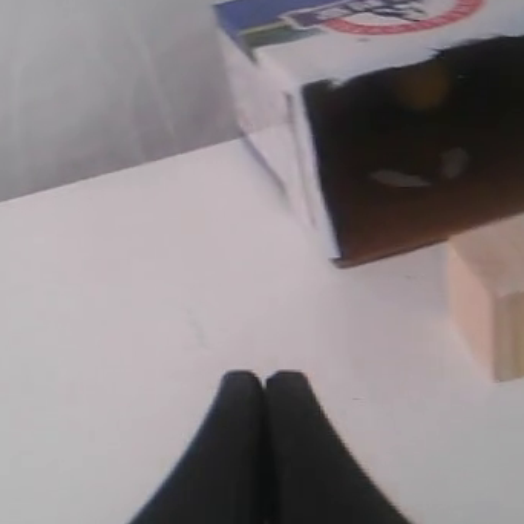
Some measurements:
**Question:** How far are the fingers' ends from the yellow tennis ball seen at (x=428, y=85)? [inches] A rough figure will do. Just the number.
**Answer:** 16

